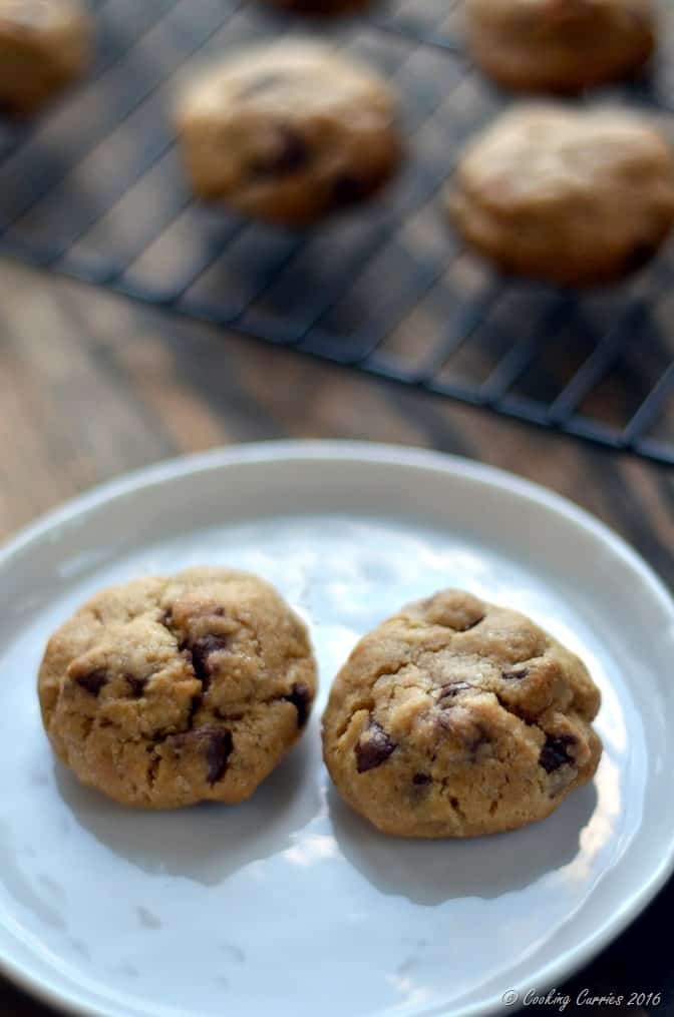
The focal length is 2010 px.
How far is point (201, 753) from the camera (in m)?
0.451
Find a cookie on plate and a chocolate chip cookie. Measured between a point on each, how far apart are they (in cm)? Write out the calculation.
Cookie on plate: pixel (459, 720), depth ≈ 44.5 cm
Chocolate chip cookie: pixel (178, 688), depth ≈ 45.5 cm
Gap across the image ≈ 6.4 cm
Depth gap = 45.5 − 44.5 = 1.0 cm
Straight-line distance = √(gap across the image² + depth gap²) = √(6.4² + 1.0²) = 6.5 cm
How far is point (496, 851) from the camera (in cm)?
44.5
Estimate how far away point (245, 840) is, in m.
0.453
